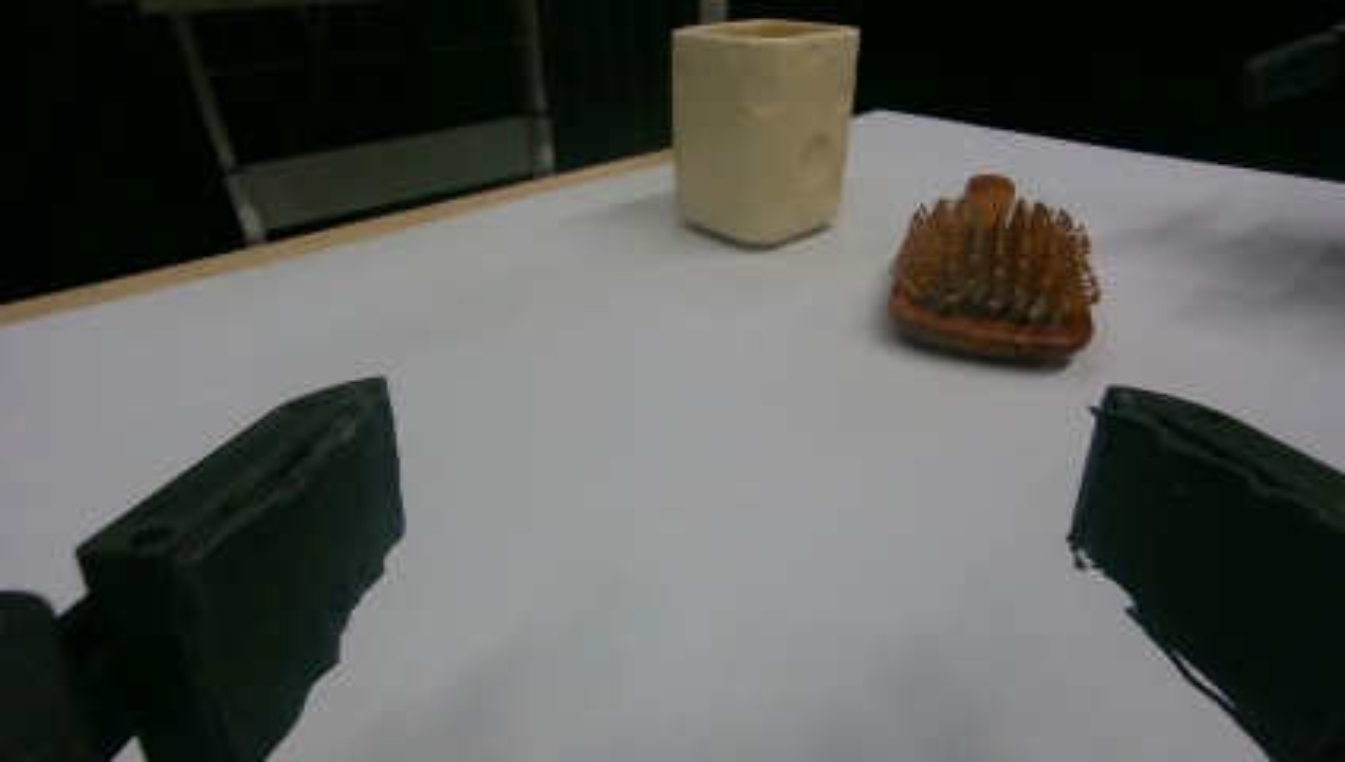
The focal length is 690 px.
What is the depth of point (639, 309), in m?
0.338
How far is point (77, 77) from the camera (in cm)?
128.7
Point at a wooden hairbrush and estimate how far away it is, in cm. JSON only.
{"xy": [997, 293], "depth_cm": 28.4}
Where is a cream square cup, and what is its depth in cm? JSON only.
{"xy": [762, 71], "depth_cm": 34.4}
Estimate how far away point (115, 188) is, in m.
1.402
